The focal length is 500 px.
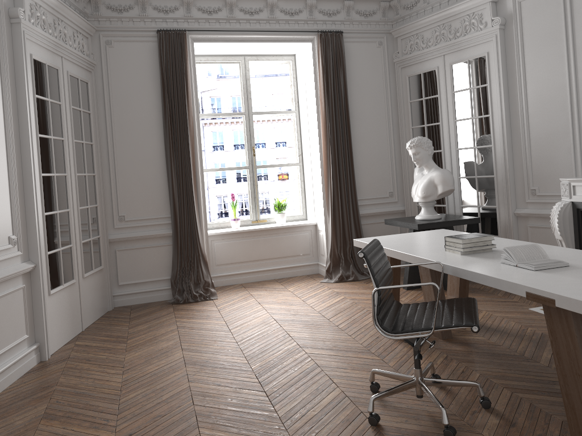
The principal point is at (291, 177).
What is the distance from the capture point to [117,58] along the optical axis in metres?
5.74

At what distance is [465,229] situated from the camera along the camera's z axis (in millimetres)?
5845

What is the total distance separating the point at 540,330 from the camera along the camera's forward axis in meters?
3.91

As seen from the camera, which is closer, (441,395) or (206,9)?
(441,395)

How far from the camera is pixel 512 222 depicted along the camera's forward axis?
17.4 ft

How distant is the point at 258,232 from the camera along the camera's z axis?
6.53 metres

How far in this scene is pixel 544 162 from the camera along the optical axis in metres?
5.04

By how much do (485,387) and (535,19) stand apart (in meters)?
3.71

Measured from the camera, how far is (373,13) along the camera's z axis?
6594 millimetres

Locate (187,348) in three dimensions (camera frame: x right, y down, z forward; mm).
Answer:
(-847, 1398, 4100)

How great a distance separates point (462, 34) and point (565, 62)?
1.24m

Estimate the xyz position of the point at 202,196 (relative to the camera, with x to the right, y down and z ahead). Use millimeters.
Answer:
(-1050, 231, 5966)

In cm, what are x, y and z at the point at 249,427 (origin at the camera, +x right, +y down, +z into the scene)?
(-22, 136, 273)

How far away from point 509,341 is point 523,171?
6.95 ft

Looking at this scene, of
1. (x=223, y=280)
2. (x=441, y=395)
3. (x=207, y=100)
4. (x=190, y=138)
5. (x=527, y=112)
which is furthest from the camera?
(x=207, y=100)

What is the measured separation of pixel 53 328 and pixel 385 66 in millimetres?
4906

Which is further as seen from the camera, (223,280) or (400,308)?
(223,280)

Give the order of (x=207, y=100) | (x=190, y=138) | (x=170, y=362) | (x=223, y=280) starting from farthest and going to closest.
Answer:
(x=207, y=100) → (x=223, y=280) → (x=190, y=138) → (x=170, y=362)

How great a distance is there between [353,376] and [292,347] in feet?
2.47

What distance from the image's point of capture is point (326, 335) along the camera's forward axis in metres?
4.16

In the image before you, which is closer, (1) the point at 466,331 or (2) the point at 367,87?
(1) the point at 466,331

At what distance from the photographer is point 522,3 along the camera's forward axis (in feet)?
16.8

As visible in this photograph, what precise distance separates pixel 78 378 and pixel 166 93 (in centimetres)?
324
